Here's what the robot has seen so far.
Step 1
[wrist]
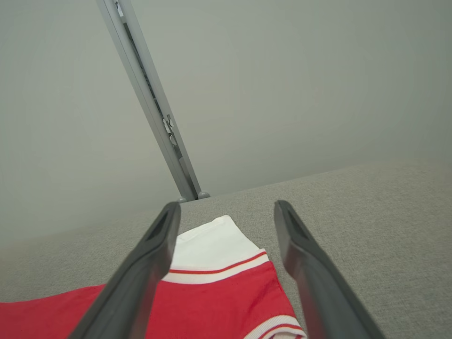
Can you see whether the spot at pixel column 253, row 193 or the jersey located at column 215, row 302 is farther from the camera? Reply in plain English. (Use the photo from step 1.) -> The spot at pixel column 253, row 193 is further.
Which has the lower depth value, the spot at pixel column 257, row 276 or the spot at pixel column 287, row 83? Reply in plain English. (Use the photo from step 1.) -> The spot at pixel column 257, row 276 is the nearer one.
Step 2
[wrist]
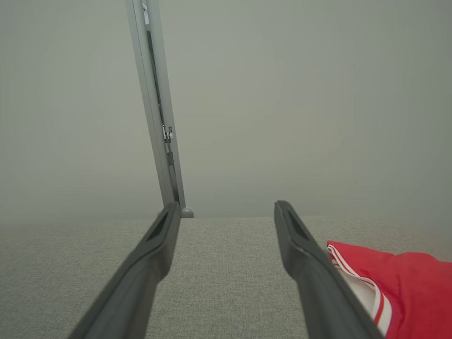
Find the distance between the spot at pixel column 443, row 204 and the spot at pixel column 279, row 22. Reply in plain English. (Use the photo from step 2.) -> Roughly 66.6 cm in a straight line.
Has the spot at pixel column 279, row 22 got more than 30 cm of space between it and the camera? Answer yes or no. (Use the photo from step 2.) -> yes
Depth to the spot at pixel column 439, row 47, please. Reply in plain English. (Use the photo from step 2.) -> Close to 52.9 cm.
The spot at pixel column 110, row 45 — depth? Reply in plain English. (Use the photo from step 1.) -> Estimated at 59.3 cm.
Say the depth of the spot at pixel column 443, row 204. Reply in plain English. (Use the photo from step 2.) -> The depth is 64.2 cm.
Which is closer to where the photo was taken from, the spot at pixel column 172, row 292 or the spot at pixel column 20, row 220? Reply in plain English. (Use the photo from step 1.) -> Closer: the spot at pixel column 172, row 292
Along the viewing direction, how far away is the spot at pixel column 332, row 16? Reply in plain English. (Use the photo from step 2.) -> Close to 53.6 cm.
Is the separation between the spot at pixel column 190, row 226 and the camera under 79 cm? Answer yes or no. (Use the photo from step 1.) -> yes
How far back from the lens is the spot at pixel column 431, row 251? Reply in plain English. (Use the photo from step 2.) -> The spot at pixel column 431, row 251 sits about 31.4 cm away.
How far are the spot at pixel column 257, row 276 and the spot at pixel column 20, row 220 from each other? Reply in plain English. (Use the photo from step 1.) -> approx 104.8 cm
